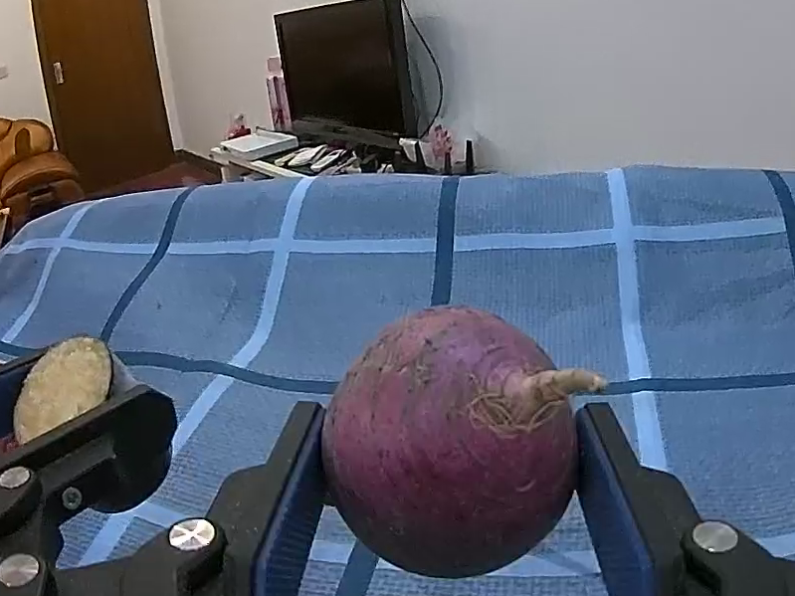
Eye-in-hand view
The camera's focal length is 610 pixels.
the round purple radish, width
about 4.5 cm
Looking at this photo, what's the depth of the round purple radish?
about 9.2 cm
